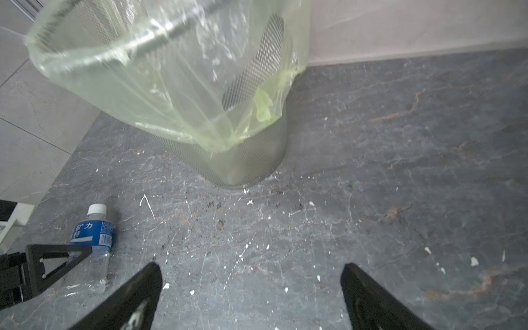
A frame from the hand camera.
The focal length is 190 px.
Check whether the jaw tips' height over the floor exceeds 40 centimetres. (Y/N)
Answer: N
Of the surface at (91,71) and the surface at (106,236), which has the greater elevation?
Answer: the surface at (91,71)
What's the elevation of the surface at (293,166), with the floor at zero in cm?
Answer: 0.0 centimetres
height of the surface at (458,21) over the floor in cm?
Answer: 3.7 centimetres
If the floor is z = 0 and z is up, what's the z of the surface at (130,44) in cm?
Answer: 28.5 centimetres
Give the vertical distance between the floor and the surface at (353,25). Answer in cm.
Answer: 6.0 centimetres
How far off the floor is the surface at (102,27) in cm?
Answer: 25.1 centimetres
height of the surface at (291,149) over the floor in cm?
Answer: 0.0 centimetres
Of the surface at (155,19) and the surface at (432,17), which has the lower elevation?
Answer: the surface at (432,17)
